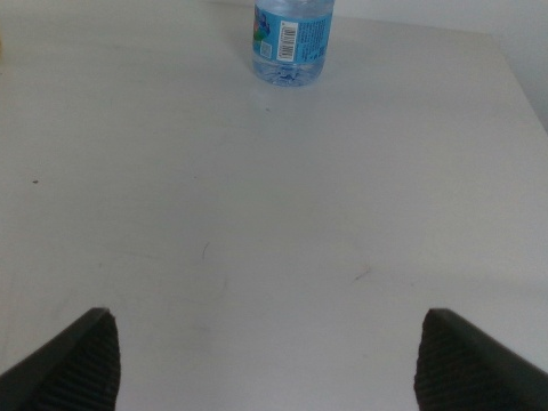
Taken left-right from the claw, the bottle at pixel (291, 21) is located three centimetres to the right.
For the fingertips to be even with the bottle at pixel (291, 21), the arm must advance thirty-six centimetres.
